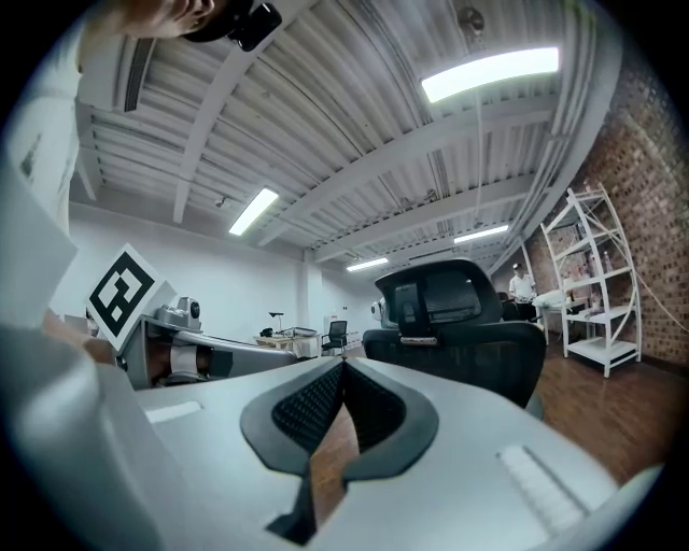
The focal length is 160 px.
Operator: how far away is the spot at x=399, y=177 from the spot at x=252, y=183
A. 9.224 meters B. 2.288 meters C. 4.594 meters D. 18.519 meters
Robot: B
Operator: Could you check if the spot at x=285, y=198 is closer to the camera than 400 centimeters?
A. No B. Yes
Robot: B
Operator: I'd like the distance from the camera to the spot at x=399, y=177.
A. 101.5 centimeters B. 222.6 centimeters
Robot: B
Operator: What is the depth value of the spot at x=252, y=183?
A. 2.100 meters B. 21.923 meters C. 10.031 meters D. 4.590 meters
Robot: A
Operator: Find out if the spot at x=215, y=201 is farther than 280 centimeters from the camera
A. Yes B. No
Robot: B
